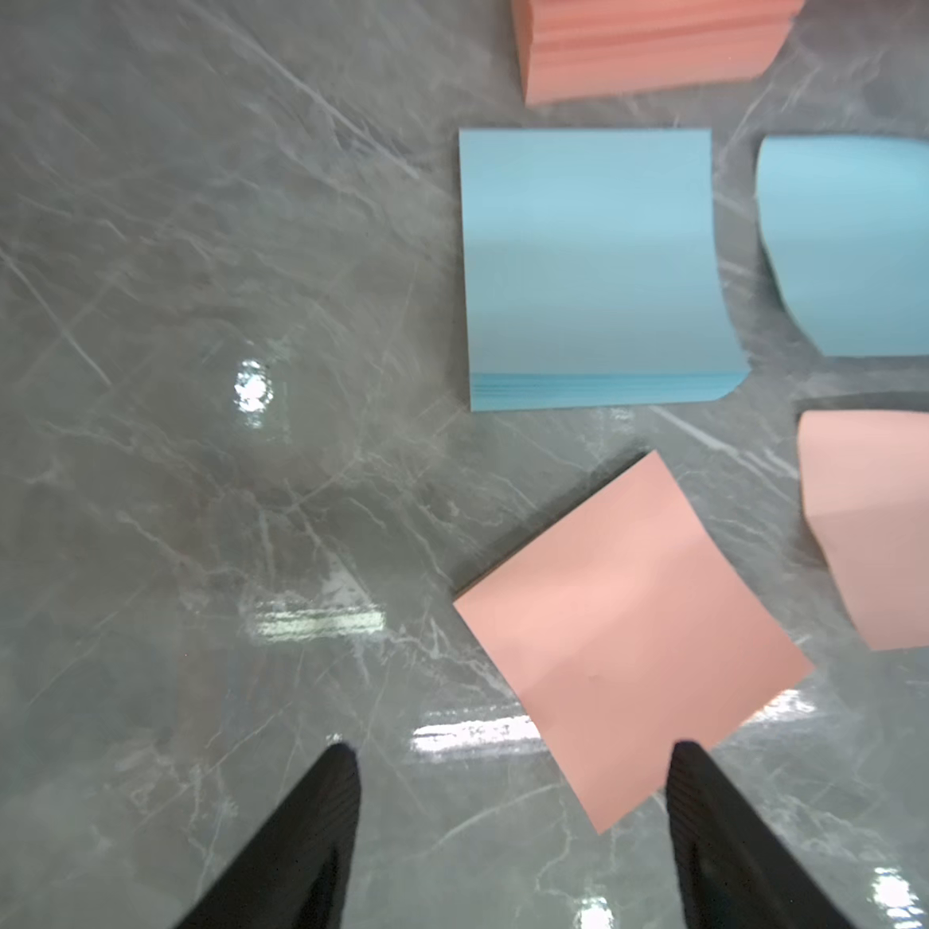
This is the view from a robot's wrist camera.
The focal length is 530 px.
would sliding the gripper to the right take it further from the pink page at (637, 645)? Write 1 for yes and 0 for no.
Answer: 0
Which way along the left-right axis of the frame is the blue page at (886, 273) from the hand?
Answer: right
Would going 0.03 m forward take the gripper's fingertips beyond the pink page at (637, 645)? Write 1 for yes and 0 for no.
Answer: 0
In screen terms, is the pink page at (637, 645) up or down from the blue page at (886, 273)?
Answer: down
